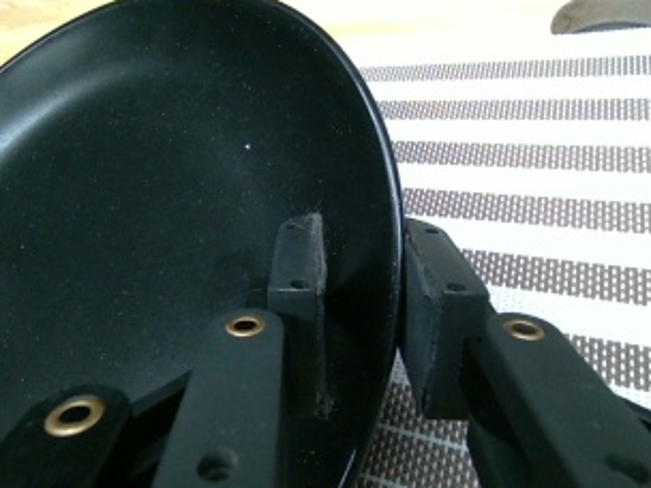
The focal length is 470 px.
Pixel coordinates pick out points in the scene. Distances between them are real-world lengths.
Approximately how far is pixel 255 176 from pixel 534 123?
0.328ft

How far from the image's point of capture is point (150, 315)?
5.92 inches

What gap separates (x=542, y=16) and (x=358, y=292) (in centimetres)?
16.7

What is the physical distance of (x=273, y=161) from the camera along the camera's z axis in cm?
14.1

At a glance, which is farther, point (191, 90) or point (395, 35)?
point (395, 35)

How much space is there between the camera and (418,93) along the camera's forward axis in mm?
190

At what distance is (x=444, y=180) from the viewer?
162 mm

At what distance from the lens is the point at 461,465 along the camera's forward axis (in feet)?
0.369

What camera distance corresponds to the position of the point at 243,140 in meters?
0.154

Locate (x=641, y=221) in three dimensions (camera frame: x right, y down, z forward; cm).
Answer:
(9.1, -0.7, 13.4)

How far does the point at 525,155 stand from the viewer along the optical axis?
0.158 meters

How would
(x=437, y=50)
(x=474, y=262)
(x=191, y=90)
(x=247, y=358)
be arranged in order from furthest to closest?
(x=437, y=50), (x=191, y=90), (x=474, y=262), (x=247, y=358)

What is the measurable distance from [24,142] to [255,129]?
114 millimetres

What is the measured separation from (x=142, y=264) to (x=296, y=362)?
0.105 m

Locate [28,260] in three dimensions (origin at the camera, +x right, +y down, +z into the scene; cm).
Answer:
(-11.3, 0.6, 17.6)

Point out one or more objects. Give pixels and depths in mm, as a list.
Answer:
- plate (101, 200): 177 mm

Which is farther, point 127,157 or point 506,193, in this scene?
point 127,157

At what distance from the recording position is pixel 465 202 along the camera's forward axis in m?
0.154
